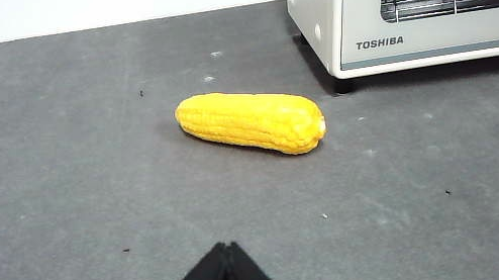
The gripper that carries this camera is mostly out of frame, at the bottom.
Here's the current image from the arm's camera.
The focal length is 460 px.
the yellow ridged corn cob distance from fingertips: 23.2 centimeters.
